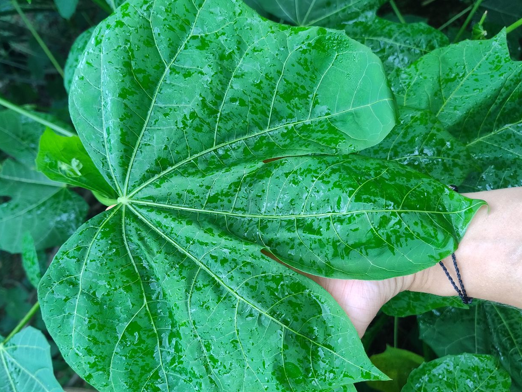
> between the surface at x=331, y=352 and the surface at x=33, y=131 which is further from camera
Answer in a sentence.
Between the surface at x=33, y=131 and the surface at x=331, y=352, the one that lies farther from the camera is the surface at x=33, y=131.
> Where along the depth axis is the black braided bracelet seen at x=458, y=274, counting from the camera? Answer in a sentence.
In camera coordinates, the black braided bracelet seen at x=458, y=274 has a depth of 28.3 cm.
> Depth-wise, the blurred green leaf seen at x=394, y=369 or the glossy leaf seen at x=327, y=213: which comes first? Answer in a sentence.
In the depth comparison of the blurred green leaf seen at x=394, y=369 and the glossy leaf seen at x=327, y=213, the closer one is the glossy leaf.
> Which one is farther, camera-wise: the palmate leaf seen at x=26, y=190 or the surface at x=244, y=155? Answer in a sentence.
Of the pair the palmate leaf seen at x=26, y=190 and the surface at x=244, y=155, the one farther out is the palmate leaf seen at x=26, y=190.
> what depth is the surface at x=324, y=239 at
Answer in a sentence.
From where the picture was taken, the surface at x=324, y=239 is about 24.6 cm away.
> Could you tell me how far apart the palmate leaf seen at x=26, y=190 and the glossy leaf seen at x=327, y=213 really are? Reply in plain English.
Straight-line distance, the palmate leaf seen at x=26, y=190 to the glossy leaf seen at x=327, y=213: 28.1 cm.
